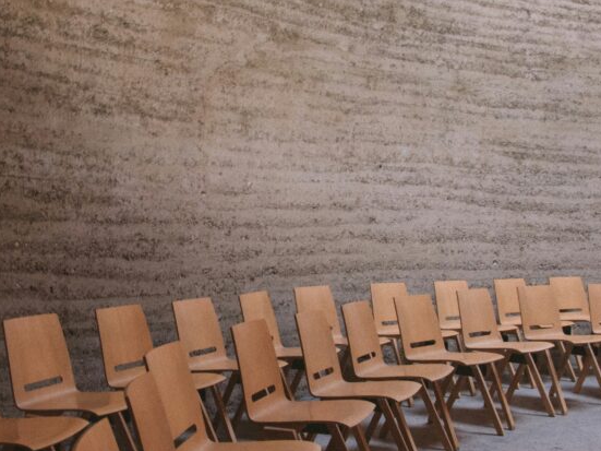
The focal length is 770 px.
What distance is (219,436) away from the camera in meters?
5.33

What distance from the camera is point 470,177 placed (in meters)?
7.96

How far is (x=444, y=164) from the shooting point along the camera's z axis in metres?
7.81

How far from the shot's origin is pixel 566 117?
858cm

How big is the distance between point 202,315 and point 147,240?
985 mm

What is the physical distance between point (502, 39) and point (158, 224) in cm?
450

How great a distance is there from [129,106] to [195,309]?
1670 mm

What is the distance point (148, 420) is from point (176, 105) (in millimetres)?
4027

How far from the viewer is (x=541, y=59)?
8.47m

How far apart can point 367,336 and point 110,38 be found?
2712mm

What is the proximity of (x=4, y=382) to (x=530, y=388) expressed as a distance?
466 centimetres

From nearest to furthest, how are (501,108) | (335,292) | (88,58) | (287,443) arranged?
(287,443)
(88,58)
(335,292)
(501,108)

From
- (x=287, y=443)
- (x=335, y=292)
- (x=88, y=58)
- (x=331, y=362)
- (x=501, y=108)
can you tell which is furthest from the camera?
(x=501, y=108)

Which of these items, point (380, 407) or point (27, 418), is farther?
point (380, 407)

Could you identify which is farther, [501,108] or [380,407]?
[501,108]

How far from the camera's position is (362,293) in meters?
7.11

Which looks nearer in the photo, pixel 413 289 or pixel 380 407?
pixel 380 407

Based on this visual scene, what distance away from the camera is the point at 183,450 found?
2771mm

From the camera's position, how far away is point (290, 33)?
22.1ft

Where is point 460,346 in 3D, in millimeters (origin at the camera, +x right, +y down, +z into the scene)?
(1213, 929, 6115)

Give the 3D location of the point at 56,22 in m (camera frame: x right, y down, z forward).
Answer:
(-1.62, -1.35, 5.00)

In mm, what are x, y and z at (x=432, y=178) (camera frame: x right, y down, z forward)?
(1260, -453, 7707)

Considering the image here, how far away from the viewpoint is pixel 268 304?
18.2ft
